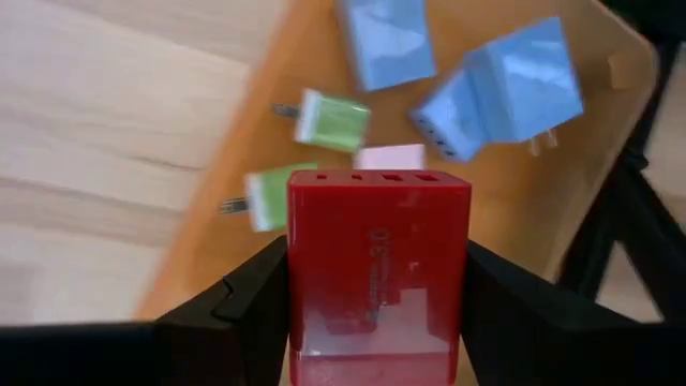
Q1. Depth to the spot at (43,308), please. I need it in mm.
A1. 200 mm

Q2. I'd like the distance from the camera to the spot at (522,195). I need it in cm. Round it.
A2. 25 cm

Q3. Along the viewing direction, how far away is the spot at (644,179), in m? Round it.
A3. 0.19 m

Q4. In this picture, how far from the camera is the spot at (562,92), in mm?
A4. 186 mm

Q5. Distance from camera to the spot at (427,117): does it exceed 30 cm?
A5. no

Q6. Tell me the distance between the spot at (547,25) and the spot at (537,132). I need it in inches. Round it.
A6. 2 in

